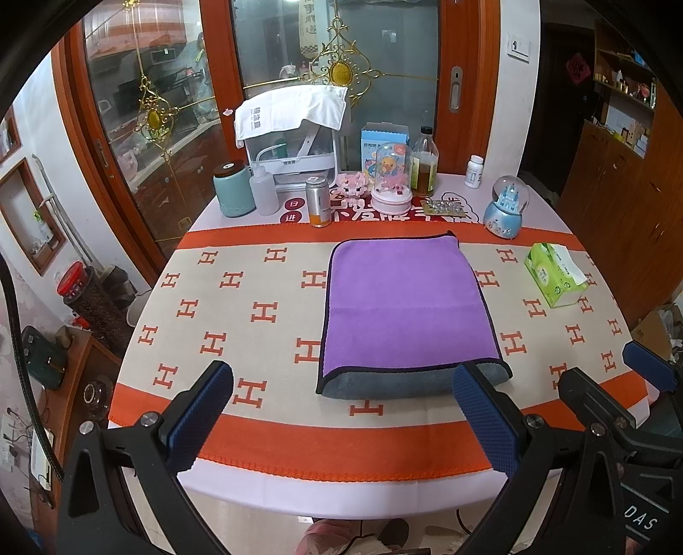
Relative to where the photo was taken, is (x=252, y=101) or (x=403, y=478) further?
(x=252, y=101)

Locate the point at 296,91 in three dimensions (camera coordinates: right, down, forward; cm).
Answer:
(-11.1, -50.9, 52.9)

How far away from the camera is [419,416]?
0.32m

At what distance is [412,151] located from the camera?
0.60m

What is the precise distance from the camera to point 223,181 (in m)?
0.58

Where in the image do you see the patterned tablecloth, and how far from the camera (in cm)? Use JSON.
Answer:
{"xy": [239, 308], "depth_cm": 46.5}

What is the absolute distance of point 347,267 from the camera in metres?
0.51

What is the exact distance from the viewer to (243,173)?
59.3 cm

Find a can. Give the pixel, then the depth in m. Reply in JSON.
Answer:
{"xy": [319, 200], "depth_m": 0.558}

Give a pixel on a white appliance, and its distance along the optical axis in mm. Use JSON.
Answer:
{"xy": [295, 141], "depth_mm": 615}

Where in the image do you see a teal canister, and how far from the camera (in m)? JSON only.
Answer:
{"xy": [232, 189], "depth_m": 0.602}

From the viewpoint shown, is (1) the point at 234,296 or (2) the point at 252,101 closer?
(1) the point at 234,296

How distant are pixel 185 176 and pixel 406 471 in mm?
1174

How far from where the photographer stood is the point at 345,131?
687 mm

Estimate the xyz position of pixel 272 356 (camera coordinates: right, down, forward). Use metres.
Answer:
(-0.107, 0.107, 0.400)

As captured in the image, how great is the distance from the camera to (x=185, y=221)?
3.460 ft

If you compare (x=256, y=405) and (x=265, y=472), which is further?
(x=256, y=405)

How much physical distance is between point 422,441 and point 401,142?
0.65 m

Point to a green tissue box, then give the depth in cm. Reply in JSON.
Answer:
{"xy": [555, 279], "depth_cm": 39.3}

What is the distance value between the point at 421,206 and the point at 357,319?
1.293 ft

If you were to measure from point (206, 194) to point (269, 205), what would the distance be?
52.1 cm

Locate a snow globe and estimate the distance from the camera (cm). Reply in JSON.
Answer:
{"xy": [506, 206], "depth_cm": 51.5}

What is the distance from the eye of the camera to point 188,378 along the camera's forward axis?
1.221 feet
